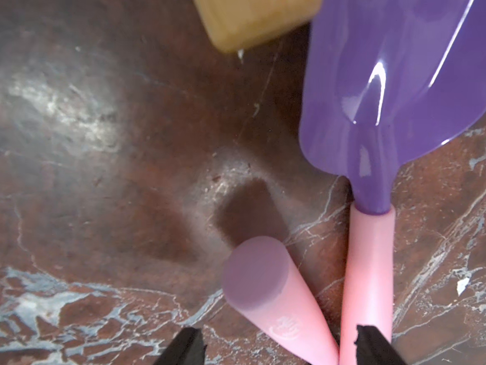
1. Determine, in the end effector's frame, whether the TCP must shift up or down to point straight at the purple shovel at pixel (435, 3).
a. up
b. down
a.
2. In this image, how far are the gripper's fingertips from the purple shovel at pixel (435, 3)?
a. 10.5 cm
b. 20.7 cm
a.
